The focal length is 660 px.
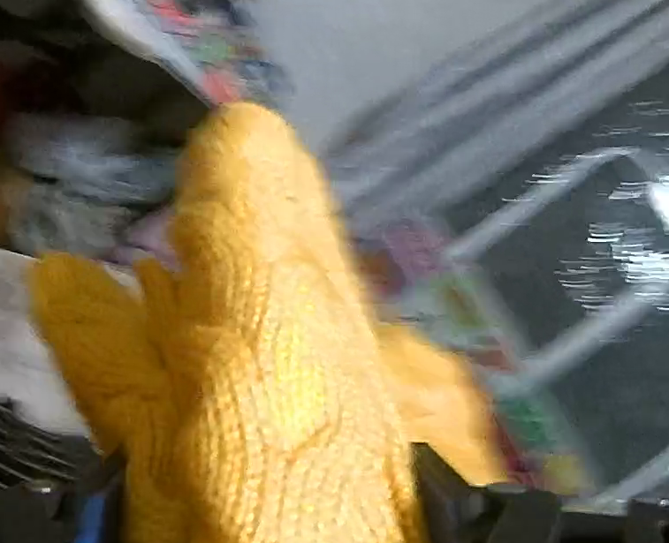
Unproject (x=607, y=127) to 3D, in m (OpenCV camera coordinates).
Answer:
(0.756, -0.399, 1.673)

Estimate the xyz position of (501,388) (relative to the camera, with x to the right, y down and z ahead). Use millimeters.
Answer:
(441, 301, 1667)

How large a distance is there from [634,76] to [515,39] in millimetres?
372

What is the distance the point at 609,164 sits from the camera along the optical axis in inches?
65.76

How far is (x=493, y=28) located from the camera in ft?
5.516

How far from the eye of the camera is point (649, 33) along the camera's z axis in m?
1.537

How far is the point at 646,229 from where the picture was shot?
1.651 meters

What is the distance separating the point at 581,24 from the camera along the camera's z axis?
4.995 ft

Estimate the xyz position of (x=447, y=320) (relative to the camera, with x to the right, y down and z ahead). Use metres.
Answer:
(0.296, 0.127, 1.695)

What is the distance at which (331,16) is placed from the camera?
1.791 meters

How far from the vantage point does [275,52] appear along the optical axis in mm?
1826

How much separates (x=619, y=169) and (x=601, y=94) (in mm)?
208

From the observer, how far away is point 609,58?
5.074ft

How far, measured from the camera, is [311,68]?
5.880 feet

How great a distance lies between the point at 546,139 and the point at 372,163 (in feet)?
1.594
